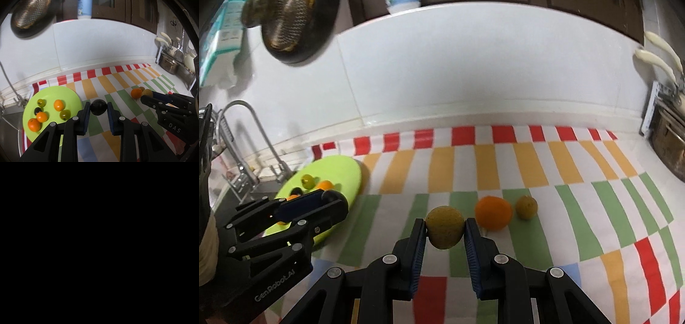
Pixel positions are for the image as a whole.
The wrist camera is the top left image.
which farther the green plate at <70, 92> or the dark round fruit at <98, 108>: the green plate
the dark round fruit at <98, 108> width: 3 cm
